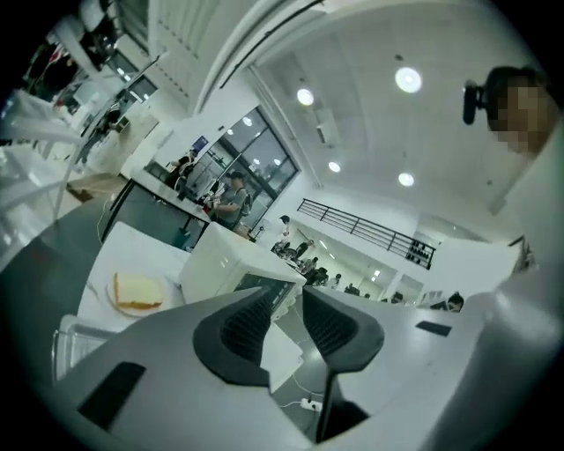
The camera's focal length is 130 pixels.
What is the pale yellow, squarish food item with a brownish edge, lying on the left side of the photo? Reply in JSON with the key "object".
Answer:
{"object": "slice of bread"}
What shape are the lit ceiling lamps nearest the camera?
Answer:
Round
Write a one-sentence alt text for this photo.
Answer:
A wide-angle view from a gripper shows a slice of bread on a plate beside a white appliance, with people in a large bright room behind.
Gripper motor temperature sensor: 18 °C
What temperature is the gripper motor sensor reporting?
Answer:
The gripper motor sensor is reporting 18 °C.
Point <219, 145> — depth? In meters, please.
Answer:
3.47
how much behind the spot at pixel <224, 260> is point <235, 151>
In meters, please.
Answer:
3.58
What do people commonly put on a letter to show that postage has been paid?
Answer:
A postage stamp
